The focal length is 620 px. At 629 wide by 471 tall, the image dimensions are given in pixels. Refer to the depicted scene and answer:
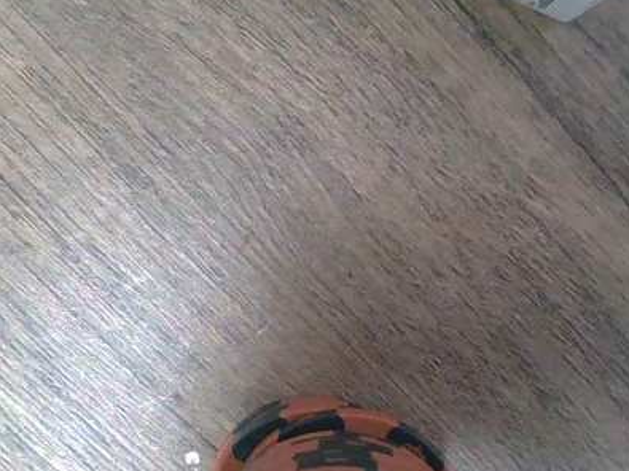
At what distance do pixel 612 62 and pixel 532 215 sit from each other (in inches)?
1.14

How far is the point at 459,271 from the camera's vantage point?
0.364ft

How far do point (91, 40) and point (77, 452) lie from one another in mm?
75

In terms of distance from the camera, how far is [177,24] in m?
0.109

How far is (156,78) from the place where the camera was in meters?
0.109

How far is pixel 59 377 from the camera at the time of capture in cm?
11.4

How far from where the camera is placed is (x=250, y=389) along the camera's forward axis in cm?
11.3

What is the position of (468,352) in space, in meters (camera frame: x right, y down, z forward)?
(0.028, 0.021, 0.112)

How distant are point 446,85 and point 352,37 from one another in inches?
0.71

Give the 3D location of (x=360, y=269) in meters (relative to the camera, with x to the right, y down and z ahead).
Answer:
(0.008, 0.006, 0.111)

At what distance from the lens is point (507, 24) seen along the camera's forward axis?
108 millimetres

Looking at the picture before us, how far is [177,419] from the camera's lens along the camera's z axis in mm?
114

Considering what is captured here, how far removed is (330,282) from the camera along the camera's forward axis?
11.1 centimetres

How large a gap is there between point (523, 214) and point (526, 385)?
0.104 feet

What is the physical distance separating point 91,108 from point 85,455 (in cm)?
6.4

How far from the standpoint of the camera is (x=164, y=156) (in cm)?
11.0

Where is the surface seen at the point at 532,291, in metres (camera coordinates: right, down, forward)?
(0.039, 0.010, 0.111)

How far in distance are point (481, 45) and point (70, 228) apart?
78mm
